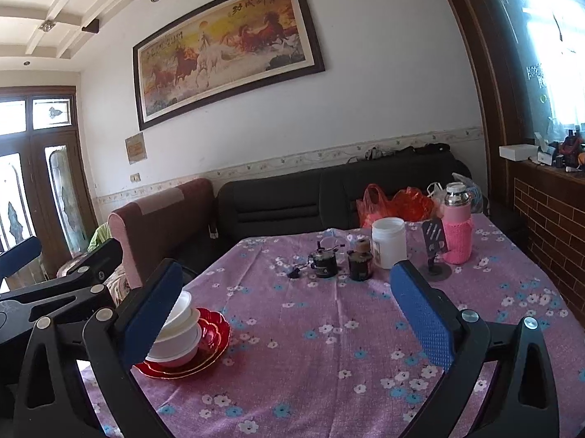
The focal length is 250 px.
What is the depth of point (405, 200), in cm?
125.7
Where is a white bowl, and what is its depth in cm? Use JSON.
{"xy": [174, 340], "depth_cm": 31.3}
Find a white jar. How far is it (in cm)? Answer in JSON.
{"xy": [389, 231], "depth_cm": 53.9}
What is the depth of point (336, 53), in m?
1.692
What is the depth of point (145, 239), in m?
1.373
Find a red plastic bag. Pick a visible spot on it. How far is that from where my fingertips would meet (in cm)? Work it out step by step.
Where the fingertips would meet: at (288, 257), depth ≈ 12.9 cm
Red plastic bag: at (373, 207), depth ≈ 124.1 cm
Forward = object depth - fingertip depth = 124.1 - 12.9 = 111.2 cm
Right of the fingertips ≈ 44.6 cm
Down from the fingertips ≈ 6.5 cm
Distance = √(forward² + right² + down²) = √(111.2² + 44.6² + 6.5²) = 120.0 cm
